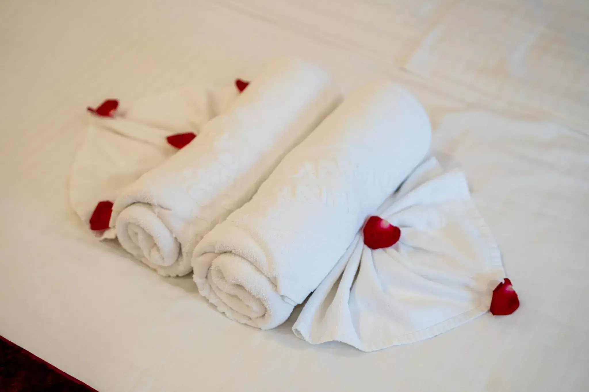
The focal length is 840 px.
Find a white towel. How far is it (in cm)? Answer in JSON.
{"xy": [311, 206], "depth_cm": 96.1}
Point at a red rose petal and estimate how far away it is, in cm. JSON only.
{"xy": [380, 233], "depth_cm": 100.6}
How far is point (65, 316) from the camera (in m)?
0.995
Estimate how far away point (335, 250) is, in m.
0.970
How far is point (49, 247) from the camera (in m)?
1.066
